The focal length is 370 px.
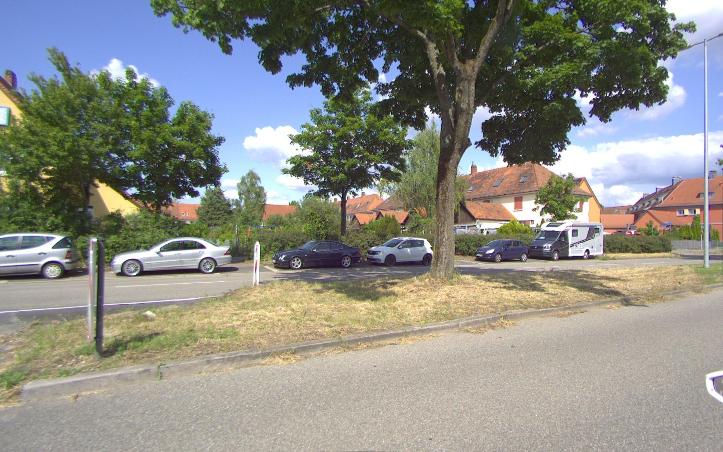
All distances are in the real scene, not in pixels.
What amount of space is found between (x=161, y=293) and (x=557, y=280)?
9.79 meters

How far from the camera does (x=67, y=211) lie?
15842mm

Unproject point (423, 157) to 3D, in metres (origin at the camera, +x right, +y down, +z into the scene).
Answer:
(6.18, -7.16, 38.58)

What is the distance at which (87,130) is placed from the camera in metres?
15.0

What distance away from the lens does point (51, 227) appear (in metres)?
15.4

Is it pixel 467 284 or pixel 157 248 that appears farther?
pixel 157 248

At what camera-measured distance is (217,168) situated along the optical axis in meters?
19.0

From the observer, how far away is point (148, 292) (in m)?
8.65

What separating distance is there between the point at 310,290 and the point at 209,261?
9.62 metres

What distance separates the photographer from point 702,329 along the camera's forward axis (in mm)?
5772

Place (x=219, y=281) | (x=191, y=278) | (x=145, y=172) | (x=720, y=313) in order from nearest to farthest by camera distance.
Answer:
(x=720, y=313) → (x=219, y=281) → (x=191, y=278) → (x=145, y=172)

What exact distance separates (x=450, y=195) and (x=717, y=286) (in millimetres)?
8747

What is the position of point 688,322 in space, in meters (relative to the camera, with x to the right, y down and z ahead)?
(5.44, 1.51, 6.21)

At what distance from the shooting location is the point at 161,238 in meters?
15.0

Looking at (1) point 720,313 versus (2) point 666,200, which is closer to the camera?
(1) point 720,313

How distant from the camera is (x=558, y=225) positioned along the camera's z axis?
2770cm

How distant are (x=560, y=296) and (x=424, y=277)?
285 centimetres

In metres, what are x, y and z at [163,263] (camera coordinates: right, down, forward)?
(-8.03, 1.31, 14.83)

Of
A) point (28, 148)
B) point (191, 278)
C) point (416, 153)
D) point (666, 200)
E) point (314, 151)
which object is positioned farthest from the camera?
point (666, 200)

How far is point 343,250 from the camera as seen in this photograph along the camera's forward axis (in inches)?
755

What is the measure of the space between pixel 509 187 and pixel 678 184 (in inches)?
1534

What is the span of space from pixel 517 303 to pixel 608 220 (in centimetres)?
8060

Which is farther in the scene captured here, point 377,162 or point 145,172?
point 377,162
